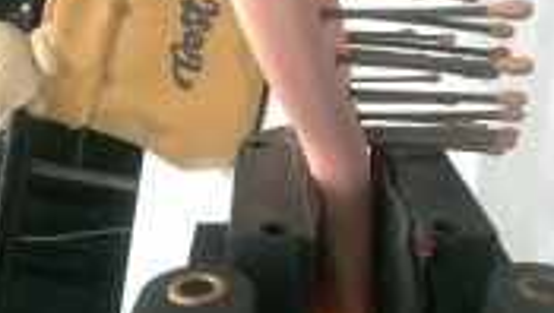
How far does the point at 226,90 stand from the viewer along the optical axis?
0.248 m

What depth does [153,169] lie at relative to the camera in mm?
422

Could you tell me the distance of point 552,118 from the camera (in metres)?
0.124

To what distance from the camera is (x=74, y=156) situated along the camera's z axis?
1.692 m

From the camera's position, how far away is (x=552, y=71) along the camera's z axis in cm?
12.6

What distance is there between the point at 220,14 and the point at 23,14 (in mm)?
1215

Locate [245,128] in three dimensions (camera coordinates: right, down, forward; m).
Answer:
(-0.011, -0.010, 0.255)

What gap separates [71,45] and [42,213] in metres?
1.526

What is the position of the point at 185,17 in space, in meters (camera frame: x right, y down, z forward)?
(-0.031, -0.047, 0.241)

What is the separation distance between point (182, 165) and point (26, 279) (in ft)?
4.759

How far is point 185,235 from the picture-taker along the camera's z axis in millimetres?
332

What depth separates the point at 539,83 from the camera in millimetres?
127

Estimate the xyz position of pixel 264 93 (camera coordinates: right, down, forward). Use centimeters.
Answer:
(-0.4, -2.3, 25.9)

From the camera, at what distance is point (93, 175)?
1.680 metres

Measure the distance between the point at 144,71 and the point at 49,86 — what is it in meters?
0.032

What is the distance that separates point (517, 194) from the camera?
4.98 inches
